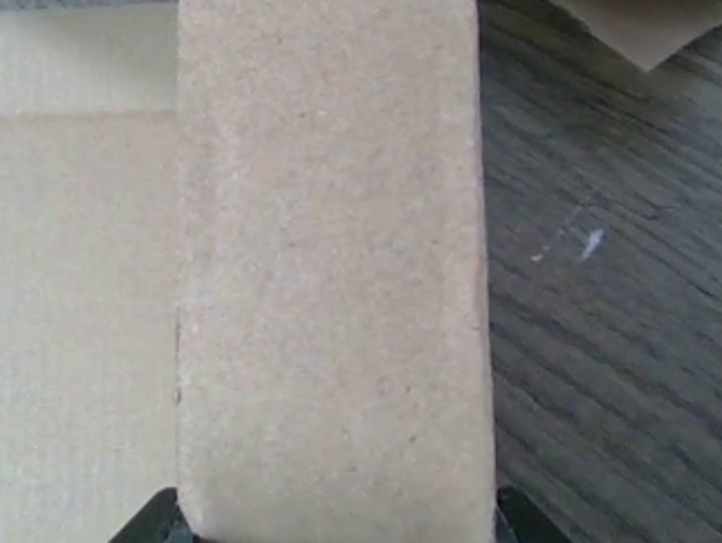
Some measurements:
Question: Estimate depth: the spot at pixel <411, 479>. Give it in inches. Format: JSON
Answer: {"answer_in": 3.1}

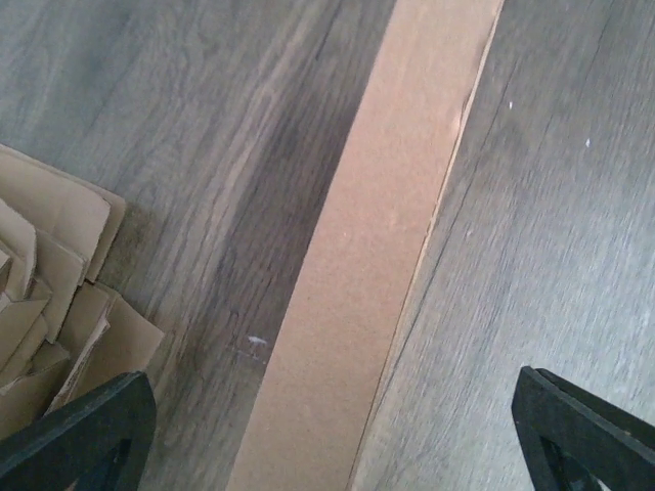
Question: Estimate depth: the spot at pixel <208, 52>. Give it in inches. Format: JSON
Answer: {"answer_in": 11.2}

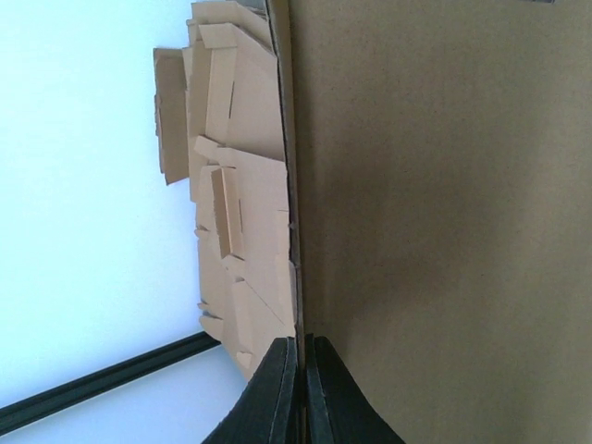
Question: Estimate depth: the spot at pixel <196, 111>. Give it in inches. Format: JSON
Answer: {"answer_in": 18.8}

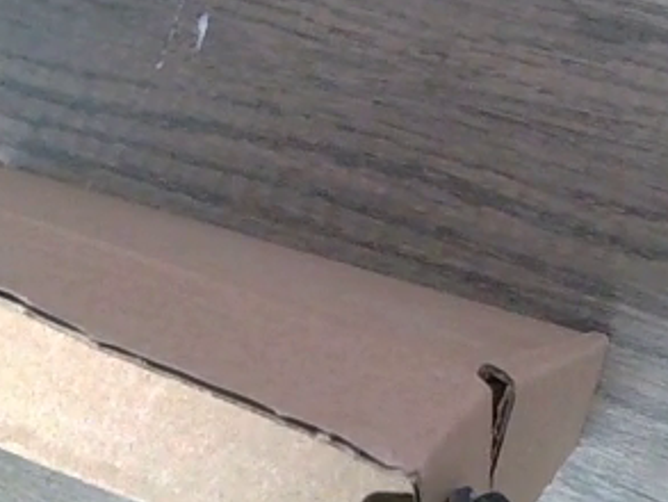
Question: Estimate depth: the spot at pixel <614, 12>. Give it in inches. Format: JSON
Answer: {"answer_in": 9.3}

